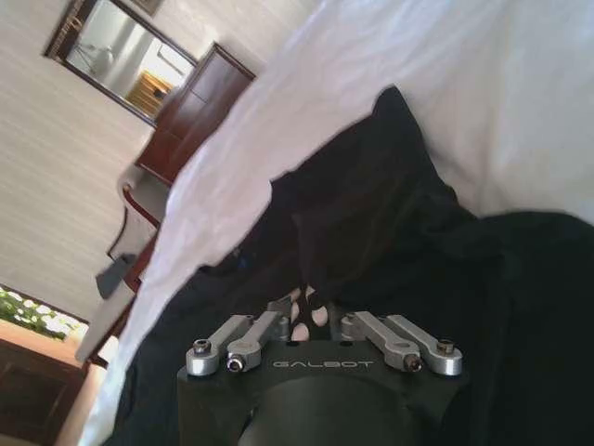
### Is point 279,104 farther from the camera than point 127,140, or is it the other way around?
Point 127,140

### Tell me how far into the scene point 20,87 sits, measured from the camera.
296.3 centimetres

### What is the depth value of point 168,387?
40.0 centimetres

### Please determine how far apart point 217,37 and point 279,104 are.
270.2 centimetres

